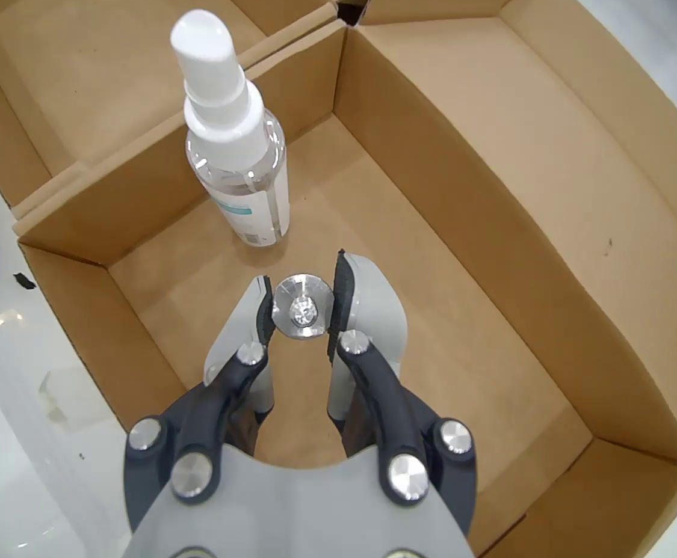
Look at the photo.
The depth of the spot at (517, 491) is 20 cm.
The spot at (582, 513) and the spot at (116, 202) are 34 cm apart.
The image puts the spot at (143, 362) at a depth of 15 cm.
